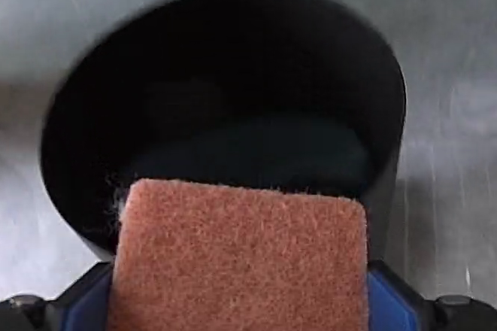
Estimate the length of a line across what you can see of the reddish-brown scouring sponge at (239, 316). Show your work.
Actual span ≈ 6.1 cm
Opposite edges: (109, 308), (367, 324)
Span in pixels = √((367 - 109)² + (324 - 308)²) = 258 px
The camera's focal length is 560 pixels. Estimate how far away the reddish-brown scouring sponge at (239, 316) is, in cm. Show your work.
Depth = focal length · actual span / span in pixels = 560 · 6.1 / 258 = 13.2 cm
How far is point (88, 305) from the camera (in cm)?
11.3
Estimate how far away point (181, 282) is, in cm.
12.9
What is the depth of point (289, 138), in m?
0.481
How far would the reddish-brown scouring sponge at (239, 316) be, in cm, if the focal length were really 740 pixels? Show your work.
Depth = focal length · actual span / span in pixels = 740 · 6.1 / 258 = 17.5 cm
